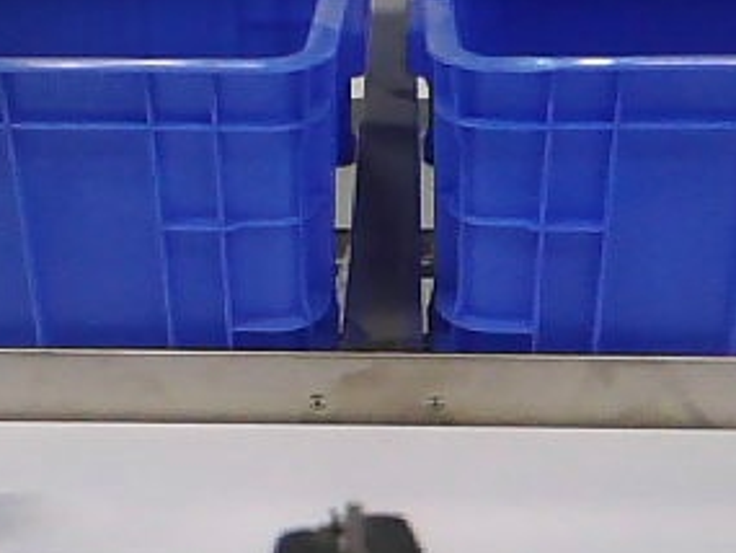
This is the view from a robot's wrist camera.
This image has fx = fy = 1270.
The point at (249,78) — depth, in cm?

54.0 cm.

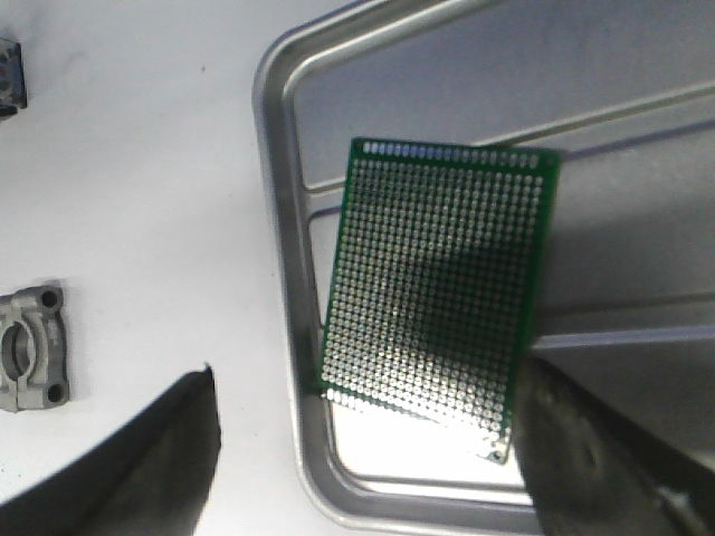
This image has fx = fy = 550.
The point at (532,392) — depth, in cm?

10.4 cm.

